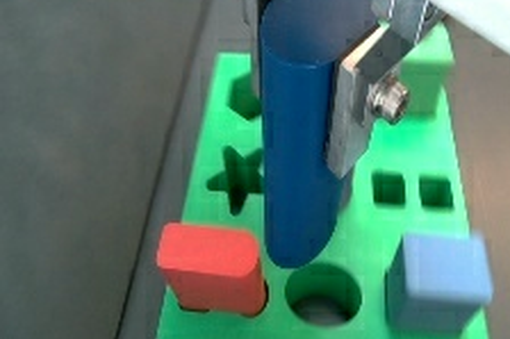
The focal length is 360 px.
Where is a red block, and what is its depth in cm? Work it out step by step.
Pixel: (208, 267)
Edges: (159, 264), (261, 273)
Size in the image = sqrt((261 - 159)^2 + (273 - 264)^2) = 102 px
Physical size ≈ 6.3 cm
Depth = focal length * physical size / size in the image = 360 * 6.3 / 102 = 22.2 cm
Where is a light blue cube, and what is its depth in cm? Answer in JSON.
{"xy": [433, 283], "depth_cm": 20.8}
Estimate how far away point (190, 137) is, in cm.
39.3
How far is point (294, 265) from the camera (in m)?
0.208
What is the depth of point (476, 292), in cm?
20.5
